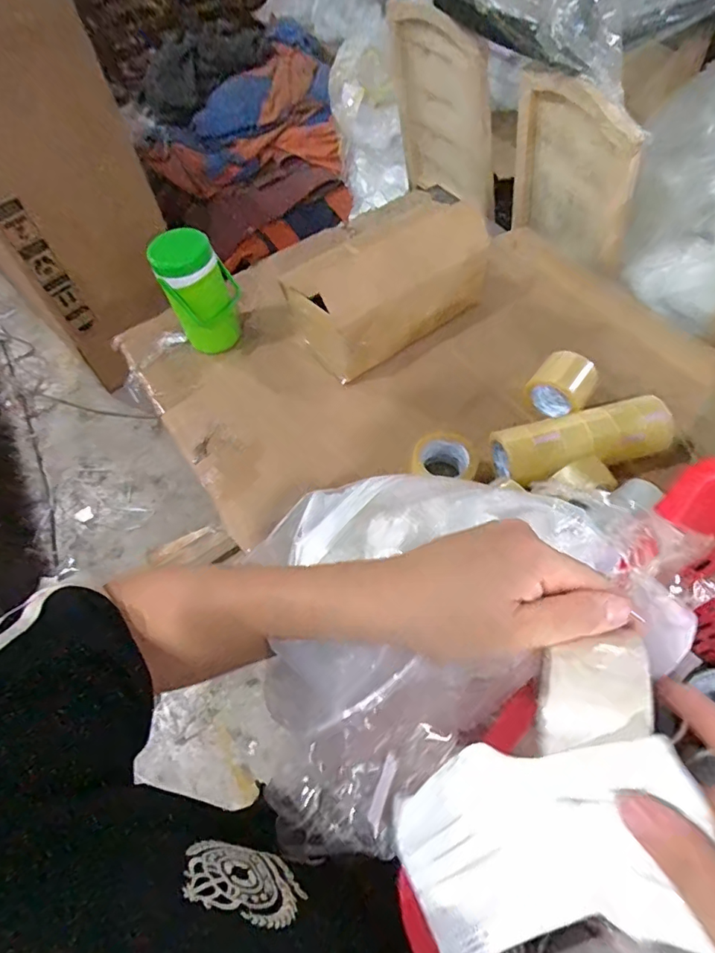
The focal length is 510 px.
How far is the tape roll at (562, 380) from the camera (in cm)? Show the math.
Edge pixels: (526, 384), (596, 384)
Real span ≈ 13.2 cm
Apparent span = 596 − 526 = 70 px
Distance from the camera = focal length × real span ÷ apparent span = 510 × 13.2 ÷ 70 = 96.2 cm
